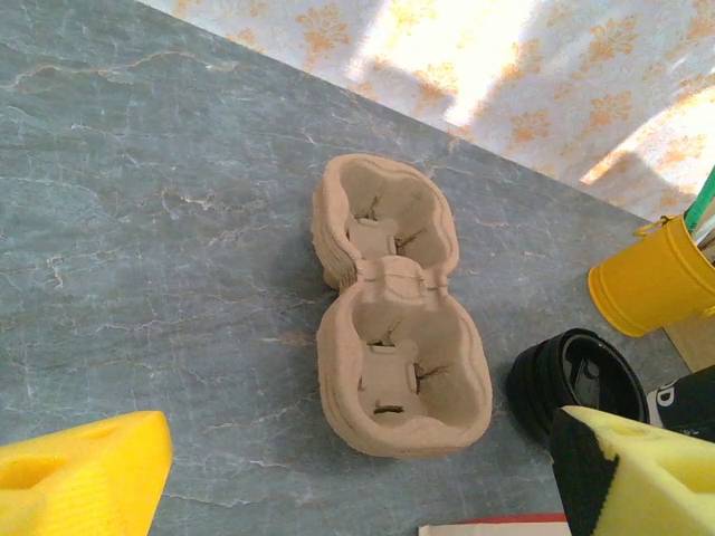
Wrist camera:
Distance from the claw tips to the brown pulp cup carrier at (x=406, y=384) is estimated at 8 inches.
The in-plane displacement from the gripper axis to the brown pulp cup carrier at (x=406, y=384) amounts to 1 inch to the right and 5 inches down.
